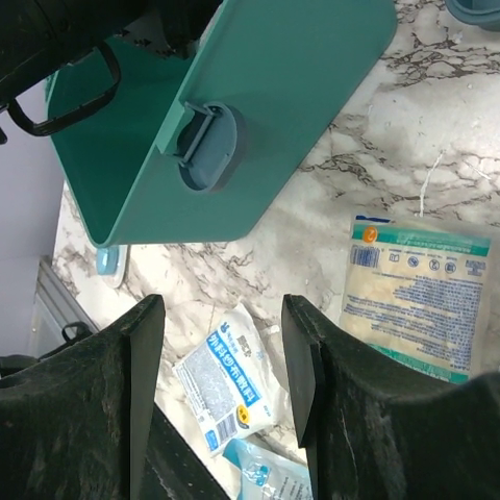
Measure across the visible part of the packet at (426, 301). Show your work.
Real span ≈ 7.7 cm
Endpoints: (345, 287), (487, 313)
Span in the image = √((487 − 345)² + (313 − 287)²) = 144 px
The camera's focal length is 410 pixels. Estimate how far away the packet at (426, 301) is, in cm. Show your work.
Distance from the camera = focal length × real span ÷ span in the image = 410 × 7.7 ÷ 144 = 21.9 cm
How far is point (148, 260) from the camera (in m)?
0.456
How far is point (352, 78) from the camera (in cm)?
25.5
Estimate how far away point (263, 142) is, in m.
0.253
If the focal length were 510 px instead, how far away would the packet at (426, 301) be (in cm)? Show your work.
Distance from the camera = focal length × real span ÷ span in the image = 510 × 7.7 ÷ 144 = 27.3 cm
